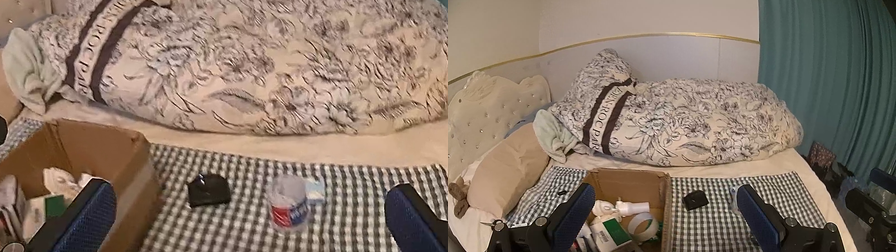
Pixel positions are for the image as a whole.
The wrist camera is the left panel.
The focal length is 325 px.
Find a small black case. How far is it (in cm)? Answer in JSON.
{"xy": [207, 190], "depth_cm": 53.9}
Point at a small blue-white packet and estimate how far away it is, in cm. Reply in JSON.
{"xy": [315, 190], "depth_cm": 53.1}
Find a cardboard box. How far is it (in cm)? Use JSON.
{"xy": [131, 173], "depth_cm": 43.1}
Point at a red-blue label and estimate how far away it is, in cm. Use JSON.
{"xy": [290, 213], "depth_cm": 44.8}
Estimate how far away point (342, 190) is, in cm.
54.1
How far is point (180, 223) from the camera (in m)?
0.502
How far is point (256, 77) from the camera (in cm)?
70.2
